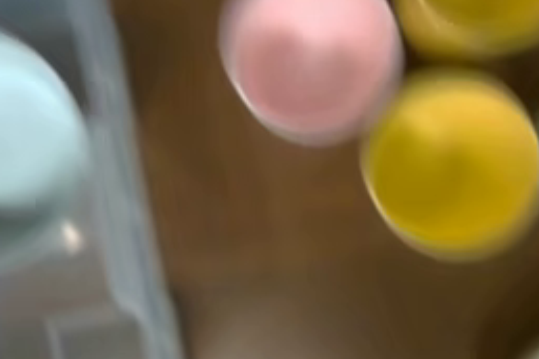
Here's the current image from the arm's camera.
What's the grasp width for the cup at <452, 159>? 8.0 cm
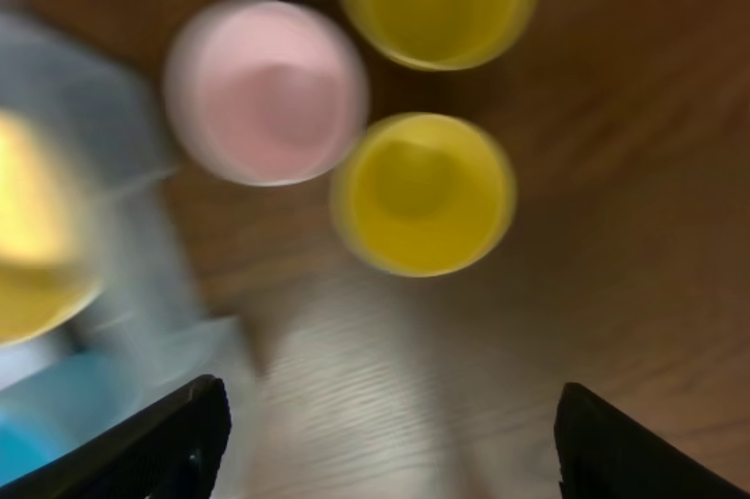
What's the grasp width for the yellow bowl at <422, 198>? 7.9 cm
